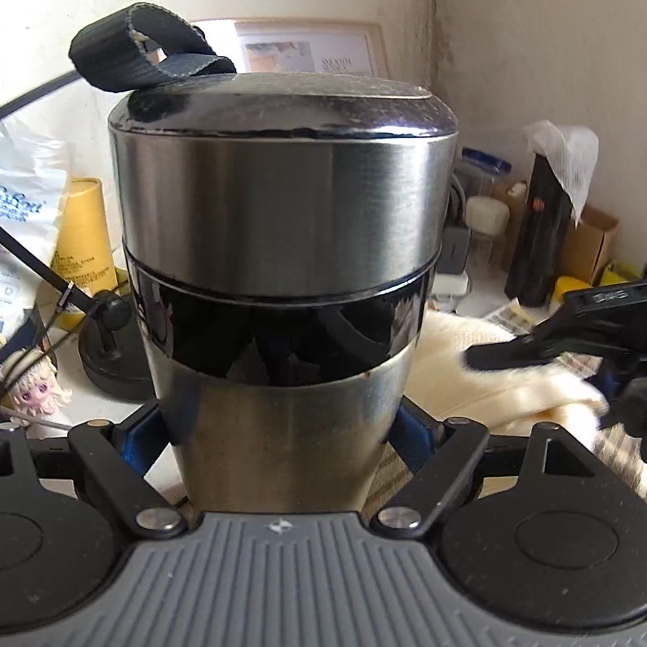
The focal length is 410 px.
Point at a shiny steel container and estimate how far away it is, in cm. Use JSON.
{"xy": [284, 203], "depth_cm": 5.8}
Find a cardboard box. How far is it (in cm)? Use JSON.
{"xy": [586, 253], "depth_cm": 43.9}
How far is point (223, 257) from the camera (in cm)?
6.4
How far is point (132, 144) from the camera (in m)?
0.060
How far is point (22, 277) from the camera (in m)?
0.287
